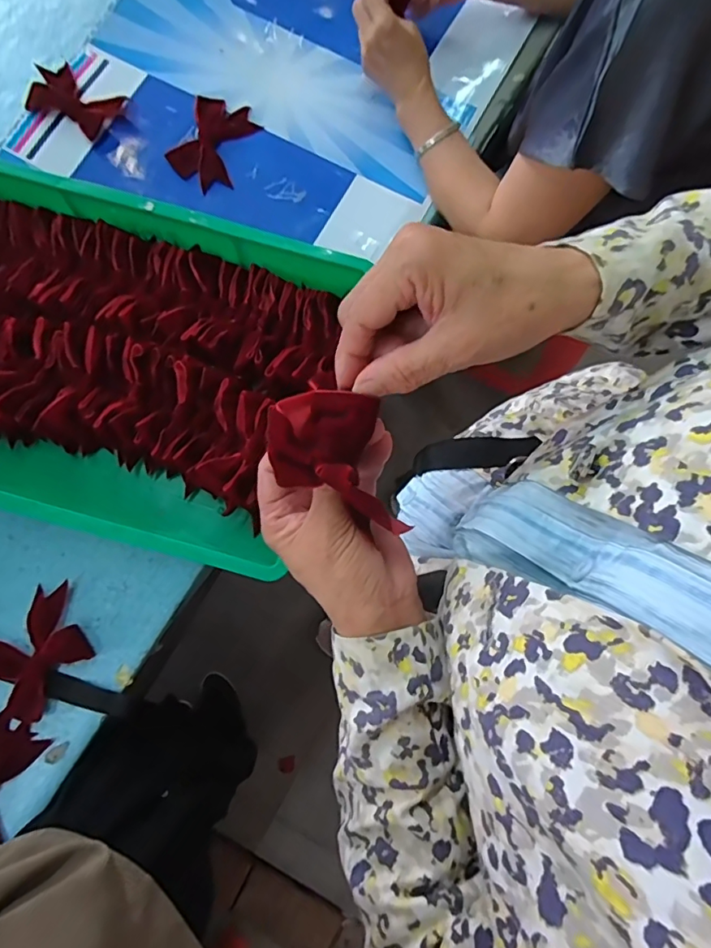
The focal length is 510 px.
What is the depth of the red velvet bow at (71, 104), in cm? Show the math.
Opposite edges: (36, 65), (124, 107)
Real size ≈ 13.4 cm
Size in the image = √((124 - 36)² + (107 - 65)²) = 98 px
Distance from the camera = focal length · real size / size in the image = 510 · 13.4 / 98 = 69.7 cm
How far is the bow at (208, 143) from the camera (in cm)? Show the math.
Opposite edges: (249, 107), (202, 193)
Real size ≈ 13.2 cm
Size in the image = √((249 - 202)² + (193 - 107)²) = 98 px
Distance from the camera = focal length · real size / size in the image = 510 · 13.2 / 98 = 68.7 cm
